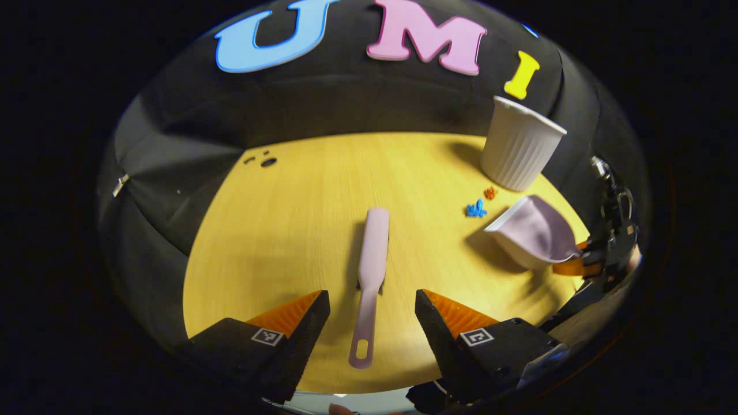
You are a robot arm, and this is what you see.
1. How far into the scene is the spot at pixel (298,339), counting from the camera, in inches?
Around 2.7 inches
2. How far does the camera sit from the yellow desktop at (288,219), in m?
Around 0.316 meters
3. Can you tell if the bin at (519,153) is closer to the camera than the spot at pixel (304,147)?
Yes
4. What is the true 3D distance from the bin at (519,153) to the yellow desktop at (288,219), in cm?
Around 49.8 centimeters
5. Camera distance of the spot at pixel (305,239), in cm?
Around 29.0 centimeters
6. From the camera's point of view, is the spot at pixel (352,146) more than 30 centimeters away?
Yes
